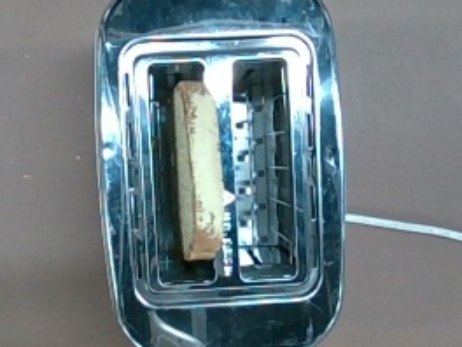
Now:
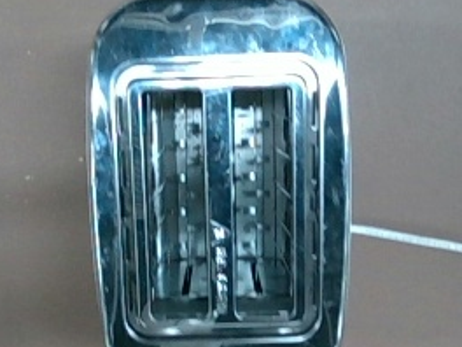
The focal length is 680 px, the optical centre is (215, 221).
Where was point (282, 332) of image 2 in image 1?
[286, 292]
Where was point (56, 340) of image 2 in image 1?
[56, 337]
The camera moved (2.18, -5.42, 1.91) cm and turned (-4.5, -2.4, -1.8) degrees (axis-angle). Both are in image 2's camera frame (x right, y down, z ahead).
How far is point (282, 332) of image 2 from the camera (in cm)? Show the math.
Same point in image 1: (286, 292)
Lens distortion: small
With the camera's turn undone = (286, 292) rotated by (4.5, 2.4, 1.8) degrees = (313, 241)
Shift in y = 241 - 332 = -91 px
Pixels from centre = 241 - 221 = 20 px
Depth = (focal length * move down - pixels from centre * move ahead) / shift = (680 * (-5.42) - 20 * 1.91) / (-91) = (-3685.6 - 38.2) / (-91) = -3723.8 / (-91) = 40.9 cm
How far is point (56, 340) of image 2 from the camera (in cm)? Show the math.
Same point in image 1: (56, 337)
Lens distortion: small
With the camera's turn undone = (56, 337) rotated by (4.5, 2.4, 1.8) degrees = (85, 277)
Shift in y = 277 - 340 = -63 px
Pixels from centre = 277 - 221 = 56 px
Depth = (focal length * move down - pixels from centre * move ahead) / shift = (680 * (-5.42) - 56 * 1.91) / (-63) = (-3685.6 - 106.96) / (-63) = -3792.56 / (-63) = 60.2 cm
